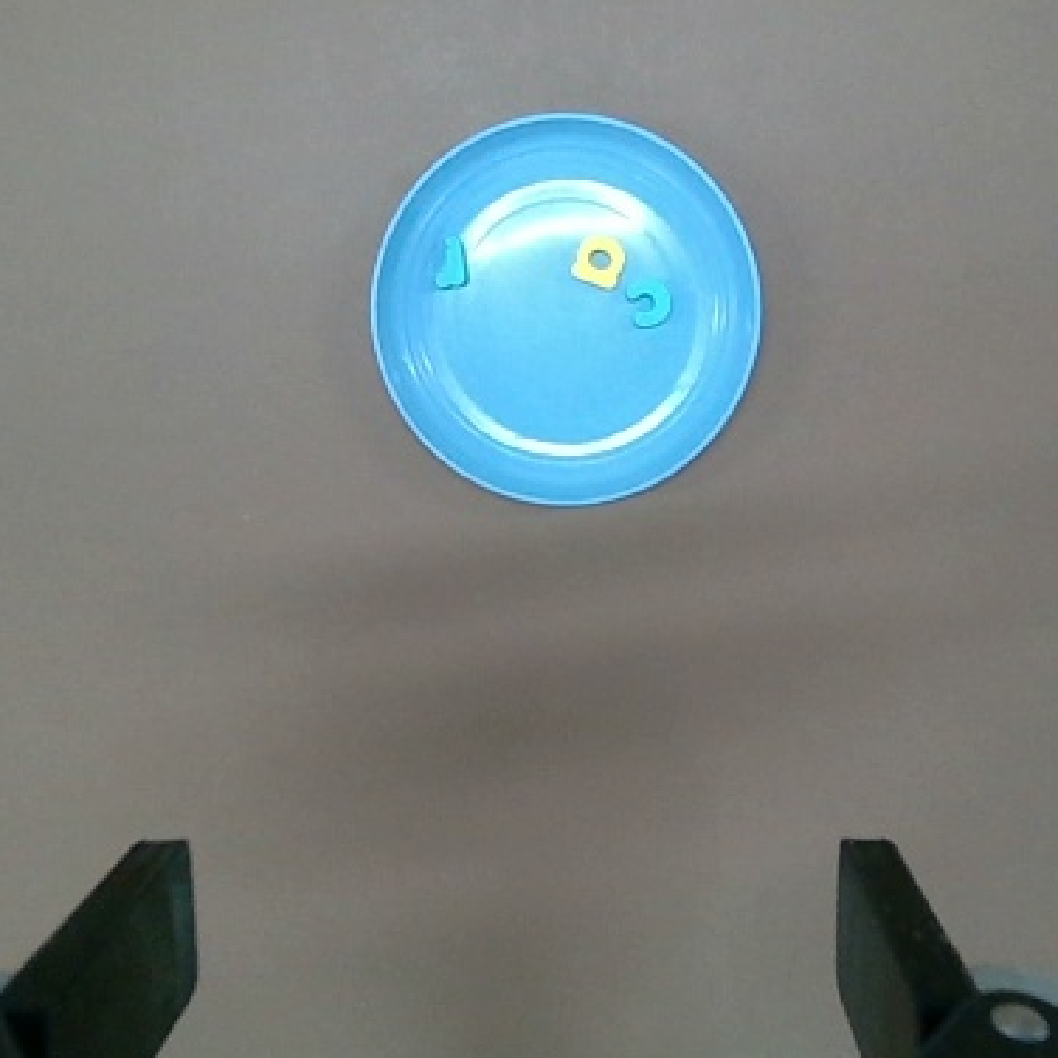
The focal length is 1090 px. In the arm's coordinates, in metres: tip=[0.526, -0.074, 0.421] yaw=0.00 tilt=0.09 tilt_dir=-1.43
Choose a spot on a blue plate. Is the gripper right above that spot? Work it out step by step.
Blue plate: at (552, 398)
Where the gripper would land: (558, 426)
Gap right in the image: about -0.003 m
Gap up in the image: about 0.015 m
Image right, in the arm's axes = (cos(yaw), sin(yaw)) = (cos(0.00), sin(0.00)) = (1.000, 0.000)
Image up, in the arm's axes = (-sin(yaw), cos(yaw)) = (0.000, 1.000)
Move = gap right * image right + gap up * image up = -0.003 * (1.000, 0.000) + 0.015 * (0.000, 1.000) = (-0.003, 0.015) m
Target = tip + move = (0.526, -0.074) + (-0.003, 0.015) = (0.523, -0.059) m
Length of the move = sqrt((-0.003)^2 + 0.015^2) = 0.015 m
Lined up (within 0.02 m)? 0.015 < 0.02, so yes
